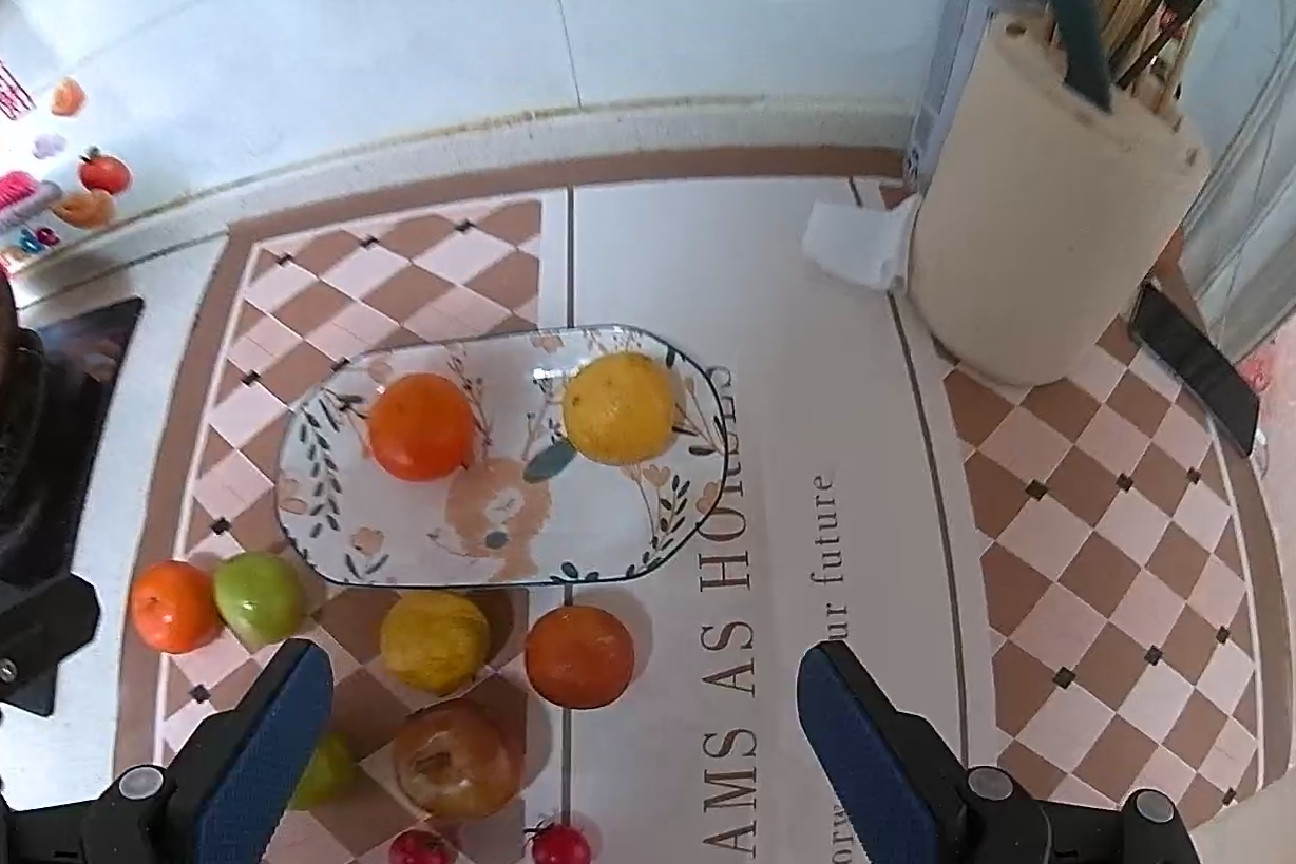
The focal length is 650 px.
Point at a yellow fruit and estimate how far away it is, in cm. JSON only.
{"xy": [435, 636], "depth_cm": 31.6}
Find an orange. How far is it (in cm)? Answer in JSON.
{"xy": [422, 432], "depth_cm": 35.9}
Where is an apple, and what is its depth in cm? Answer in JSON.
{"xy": [259, 593], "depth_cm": 35.1}
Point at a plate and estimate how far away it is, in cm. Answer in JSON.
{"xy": [534, 512], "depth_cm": 38.1}
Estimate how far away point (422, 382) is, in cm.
37.0
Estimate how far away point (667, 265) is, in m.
0.442
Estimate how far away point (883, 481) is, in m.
0.359
